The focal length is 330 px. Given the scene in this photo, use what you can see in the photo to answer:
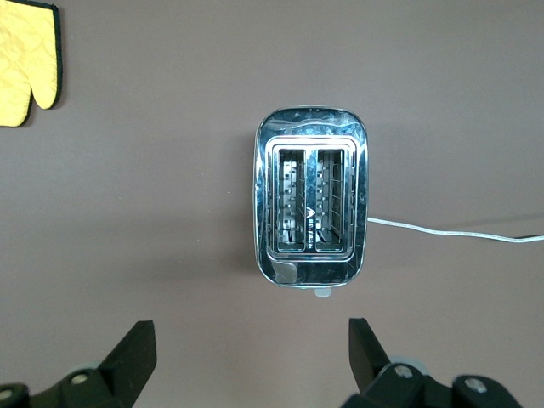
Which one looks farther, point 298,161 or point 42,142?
point 42,142

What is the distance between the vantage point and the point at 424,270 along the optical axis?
0.634 metres

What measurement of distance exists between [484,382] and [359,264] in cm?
36.6

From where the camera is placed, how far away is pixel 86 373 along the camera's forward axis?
106mm

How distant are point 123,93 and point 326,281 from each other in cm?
49.3

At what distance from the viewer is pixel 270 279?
45.7cm

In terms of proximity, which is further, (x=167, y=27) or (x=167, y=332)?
(x=167, y=332)

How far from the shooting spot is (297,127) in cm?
42.8

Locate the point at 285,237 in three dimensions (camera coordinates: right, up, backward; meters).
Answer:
(0.017, -0.048, -0.496)

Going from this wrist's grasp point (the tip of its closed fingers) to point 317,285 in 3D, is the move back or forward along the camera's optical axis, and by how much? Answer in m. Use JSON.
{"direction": "forward", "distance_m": 0.291}

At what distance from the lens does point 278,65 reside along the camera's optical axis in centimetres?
59.5

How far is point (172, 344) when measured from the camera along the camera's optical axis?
660 millimetres

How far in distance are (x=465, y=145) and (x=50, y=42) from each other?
0.774m

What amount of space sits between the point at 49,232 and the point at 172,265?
24.7cm

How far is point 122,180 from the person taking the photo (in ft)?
2.044

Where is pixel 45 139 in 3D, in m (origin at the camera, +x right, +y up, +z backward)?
(-0.432, 0.124, -0.615)

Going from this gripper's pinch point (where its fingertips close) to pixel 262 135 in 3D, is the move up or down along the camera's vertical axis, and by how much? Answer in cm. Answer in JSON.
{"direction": "up", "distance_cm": 15.1}

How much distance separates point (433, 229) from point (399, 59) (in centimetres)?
32.2

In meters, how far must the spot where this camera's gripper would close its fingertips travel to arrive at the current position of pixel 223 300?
0.509

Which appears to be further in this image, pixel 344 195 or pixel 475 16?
pixel 475 16

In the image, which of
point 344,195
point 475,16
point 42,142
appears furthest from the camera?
point 42,142

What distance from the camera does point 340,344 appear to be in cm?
65.5

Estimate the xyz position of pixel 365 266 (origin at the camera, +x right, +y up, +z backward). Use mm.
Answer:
(177, -118, -635)

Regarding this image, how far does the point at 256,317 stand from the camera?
0.651 meters

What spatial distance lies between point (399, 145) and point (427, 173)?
7.6 cm

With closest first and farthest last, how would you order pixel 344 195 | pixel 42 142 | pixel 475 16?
pixel 344 195
pixel 475 16
pixel 42 142

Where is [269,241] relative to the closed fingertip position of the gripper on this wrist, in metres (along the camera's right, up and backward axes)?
(0.005, 0.010, -0.287)
